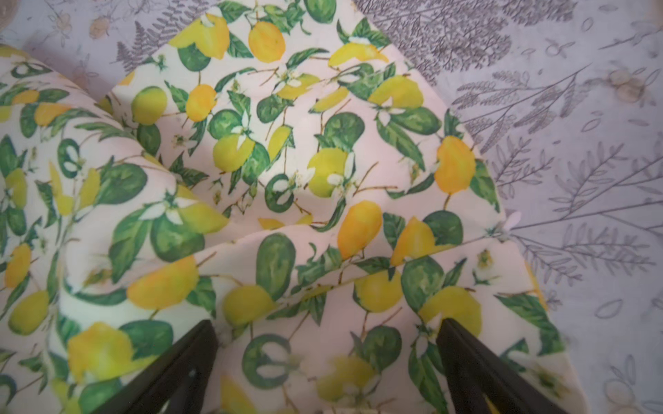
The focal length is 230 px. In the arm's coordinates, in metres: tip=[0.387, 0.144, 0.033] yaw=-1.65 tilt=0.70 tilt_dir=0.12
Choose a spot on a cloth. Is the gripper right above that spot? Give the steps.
Cloth: pixel (327, 328)
Going straight down, the gripper lands at: (332, 328)
Gap right in the picture ≈ -0.002 m
Gap up in the picture ≈ 0.000 m
Picture right, in the arm's axes = (cos(yaw), sin(yaw)) = (cos(-1.65), sin(-1.65)) = (-0.079, -0.997)
Picture up, in the arm's axes = (-sin(yaw), cos(yaw)) = (0.997, -0.079)
Move = gap right * picture right + gap up * picture up = -0.002 * (-0.079, -0.997) + 0.000 * (0.997, -0.079) = (0.000, 0.002) m
Goal = tip + move = (0.387, 0.144) + (0.000, 0.002) = (0.387, 0.146) m
Length of the move = sqrt(0.000^2 + 0.002^2) = 0.002 m
Lined up (within 0.02 m)? 0.002 < 0.02, so yes
